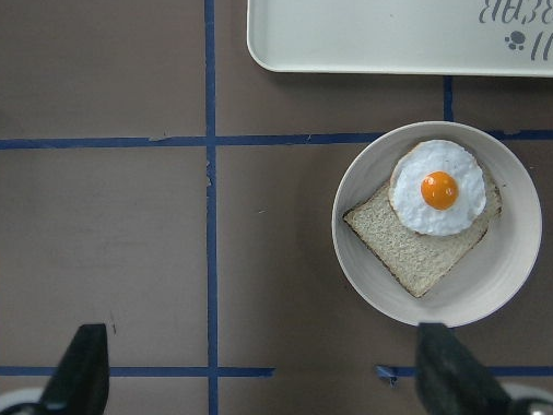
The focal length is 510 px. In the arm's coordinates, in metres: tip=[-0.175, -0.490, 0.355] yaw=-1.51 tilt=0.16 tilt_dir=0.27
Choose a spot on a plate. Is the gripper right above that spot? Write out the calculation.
Plate: pixel (493, 270)
Going straight down, the gripper lands at: (245, 225)
Gap right in the image ~ 0.244 m
Gap up in the image ~ -0.048 m
Image right, in the arm's axes = (cos(yaw), sin(yaw)) = (cos(-1.51), sin(-1.51)) = (0.061, -0.998)
Image up, in the arm's axes = (-sin(yaw), cos(yaw)) = (0.998, 0.061)
Move = gap right * image right + gap up * image up = 0.244 * (0.061, -0.998) + (-0.048) * (0.998, 0.061) = (-0.033, -0.246) m
Target = tip + move = (-0.175, -0.490) + (-0.033, -0.246) = (-0.208, -0.736) m
Distance to move = sqrt((-0.033)**2 + (-0.246)**2) = 0.248 m
Lined up (within 0.02 m)? 0.248 >= 0.02, so no
